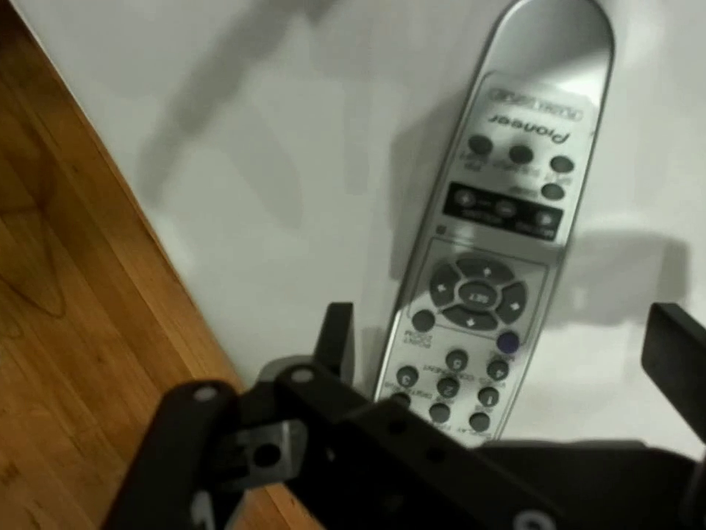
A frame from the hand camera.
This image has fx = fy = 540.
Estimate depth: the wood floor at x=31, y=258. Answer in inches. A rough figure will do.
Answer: 33 in, roughly.
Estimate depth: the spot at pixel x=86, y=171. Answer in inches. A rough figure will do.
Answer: 30 in, roughly.
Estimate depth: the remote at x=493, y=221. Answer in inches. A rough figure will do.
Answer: 7 in, roughly.
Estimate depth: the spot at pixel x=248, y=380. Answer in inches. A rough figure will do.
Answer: 9 in, roughly.
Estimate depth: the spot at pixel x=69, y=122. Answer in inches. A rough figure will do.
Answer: 30 in, roughly.
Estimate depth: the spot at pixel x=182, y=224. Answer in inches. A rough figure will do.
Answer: 8 in, roughly.
